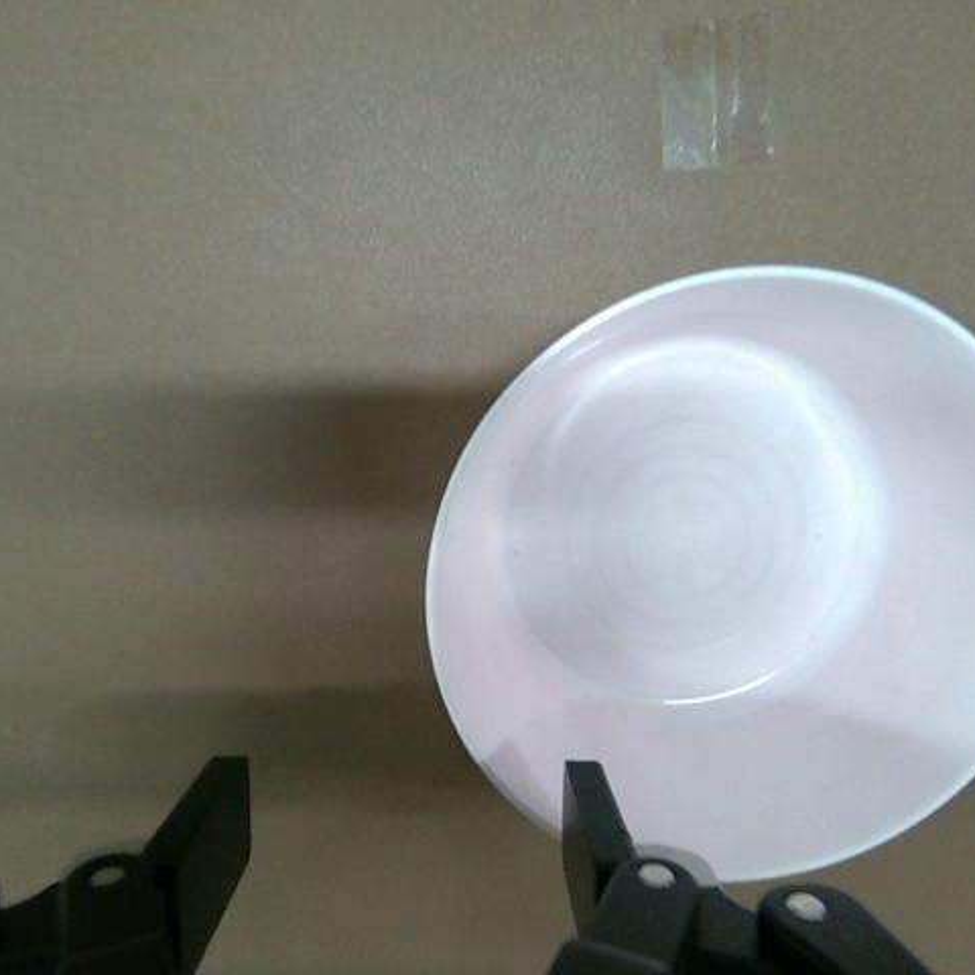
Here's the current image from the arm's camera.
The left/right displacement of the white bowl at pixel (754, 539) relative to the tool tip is 0.082 metres right.
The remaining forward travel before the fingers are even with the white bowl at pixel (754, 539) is 0.028 metres.
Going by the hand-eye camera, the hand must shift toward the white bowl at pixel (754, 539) up.
